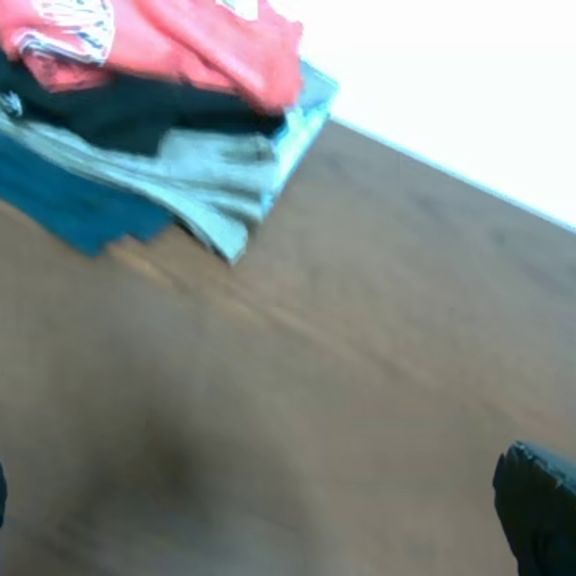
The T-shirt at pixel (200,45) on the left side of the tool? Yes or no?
yes
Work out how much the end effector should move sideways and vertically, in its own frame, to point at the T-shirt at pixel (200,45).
35 millimeters left / 66 millimeters up
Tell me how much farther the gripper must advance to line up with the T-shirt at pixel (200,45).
313 millimeters
